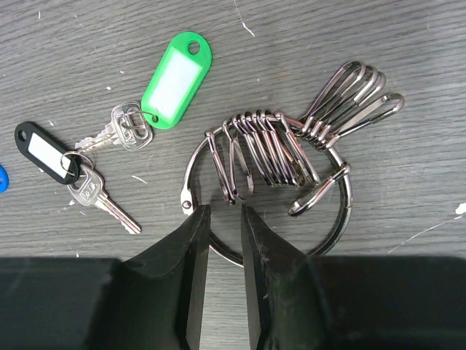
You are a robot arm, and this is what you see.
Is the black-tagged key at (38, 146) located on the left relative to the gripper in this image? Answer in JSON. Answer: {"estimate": true}
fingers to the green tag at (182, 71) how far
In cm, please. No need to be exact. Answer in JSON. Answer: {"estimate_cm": 7}
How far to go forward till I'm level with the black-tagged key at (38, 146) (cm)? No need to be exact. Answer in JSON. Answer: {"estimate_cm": 4}
